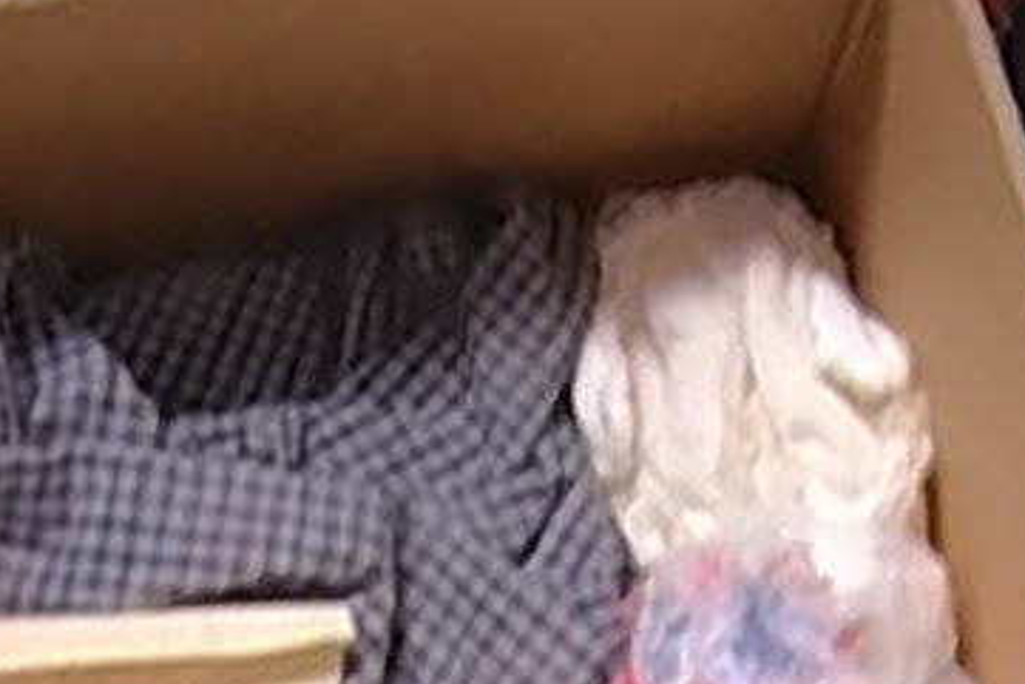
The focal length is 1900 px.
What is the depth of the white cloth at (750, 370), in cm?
70.0
